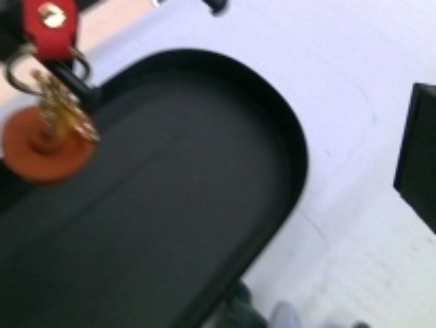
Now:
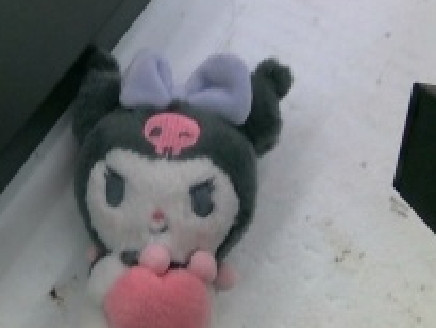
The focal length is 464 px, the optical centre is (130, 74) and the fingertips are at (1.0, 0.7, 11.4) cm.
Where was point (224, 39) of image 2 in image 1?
[320, 282]
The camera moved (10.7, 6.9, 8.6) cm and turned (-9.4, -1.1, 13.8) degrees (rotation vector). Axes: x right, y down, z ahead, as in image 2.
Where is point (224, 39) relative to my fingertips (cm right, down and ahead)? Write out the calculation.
Same point in image 1: (320, 282)
Lens distortion: small
Without the rotation = (320, 282) rotated by (9.4, 1.1, -13.8) degrees = (354, 149)
Parallax in x = 354 − 224 = 130 px
Pixels from centre = 354 − 130 = 224 px
Depth = (focal length × move right − pixels from centre × move ahead) ÷ parallax = (464 × 10.7 − 224 × 8.6) ÷ 130 = (4964.8 − 1926.4) ÷ 130 = 3038.4 ÷ 130 = 23.4 cm
Right of the camera = (x − centre x) × depth ÷ focal length = (224 − 130) × 23.4 ÷ 464 = 4.7 cm
Down from the camera = (y − centre y) × depth ÷ focal length = (39 − 74) × 23.4 ÷ 464 = -1.8 cm
Offset = (right, down, depth) − fingertips = (4.7, -1.8, 23.4) − (1.0, 0.7, 11.4) = (3.7, -2.5, 12.0) cm
If I closed now, would that point be between the fingertips? no
